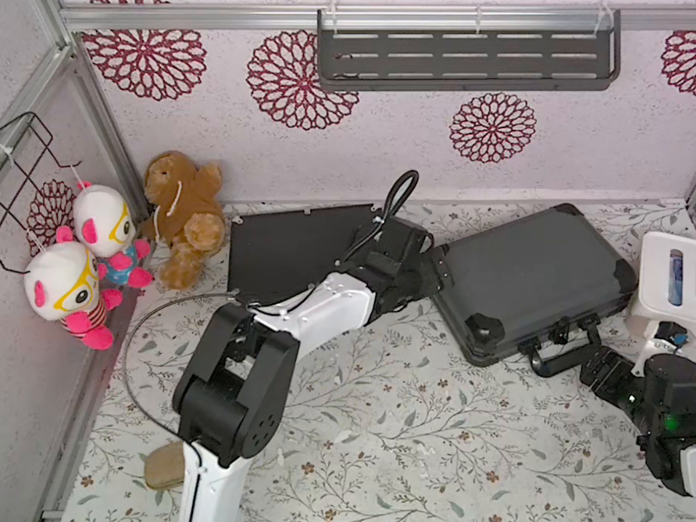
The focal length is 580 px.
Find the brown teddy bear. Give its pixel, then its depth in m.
(187, 221), 1.002 m
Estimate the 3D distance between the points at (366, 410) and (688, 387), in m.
0.478
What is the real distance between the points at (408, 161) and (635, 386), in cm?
64.2
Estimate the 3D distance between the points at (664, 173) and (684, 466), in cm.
76.5
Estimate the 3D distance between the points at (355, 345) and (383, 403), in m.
0.120
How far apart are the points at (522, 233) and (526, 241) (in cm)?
1.7
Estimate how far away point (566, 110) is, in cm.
111.7
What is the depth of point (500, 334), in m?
0.922
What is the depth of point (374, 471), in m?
0.881
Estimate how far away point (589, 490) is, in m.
0.865
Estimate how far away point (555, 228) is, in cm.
107.5
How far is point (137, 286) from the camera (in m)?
1.087
